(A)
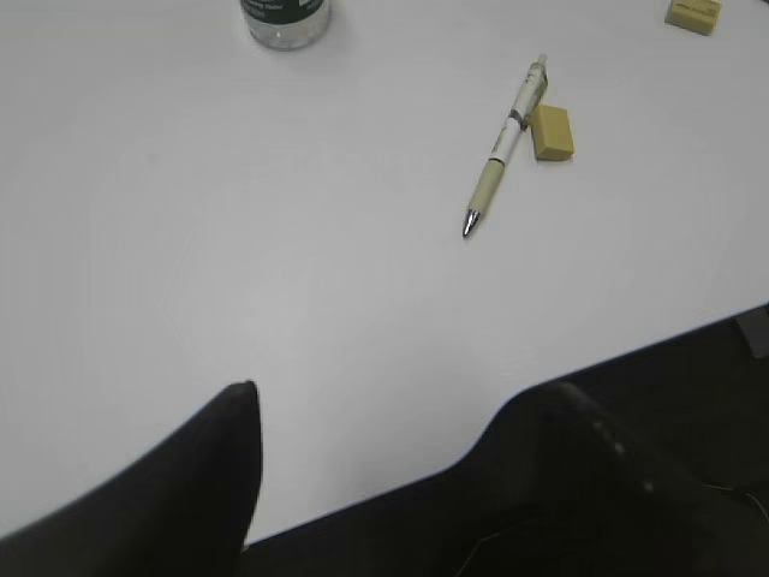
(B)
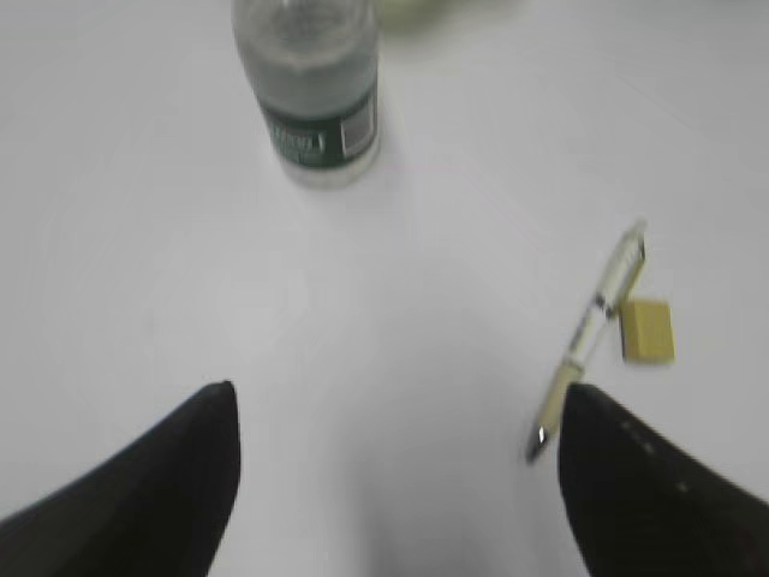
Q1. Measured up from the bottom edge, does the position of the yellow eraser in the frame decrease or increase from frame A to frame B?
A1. decrease

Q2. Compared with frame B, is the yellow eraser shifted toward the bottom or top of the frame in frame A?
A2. top

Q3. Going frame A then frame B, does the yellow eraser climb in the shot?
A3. no

